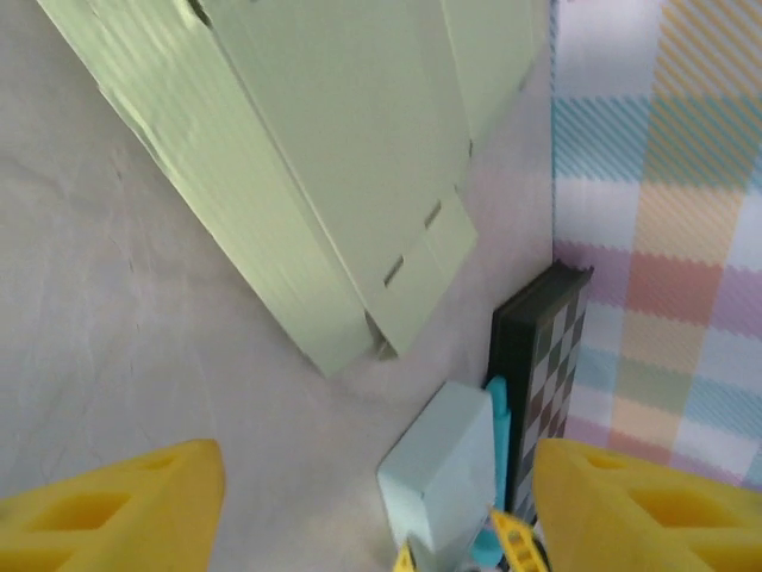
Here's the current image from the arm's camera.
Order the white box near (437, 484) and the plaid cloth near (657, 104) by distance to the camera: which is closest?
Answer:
It's the white box.
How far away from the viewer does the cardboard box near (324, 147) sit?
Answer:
Roughly 7.6 inches.
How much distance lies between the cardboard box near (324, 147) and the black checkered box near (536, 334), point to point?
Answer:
My estimate is 12.5 inches.
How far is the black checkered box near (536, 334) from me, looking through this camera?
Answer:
Maybe 17.2 inches.
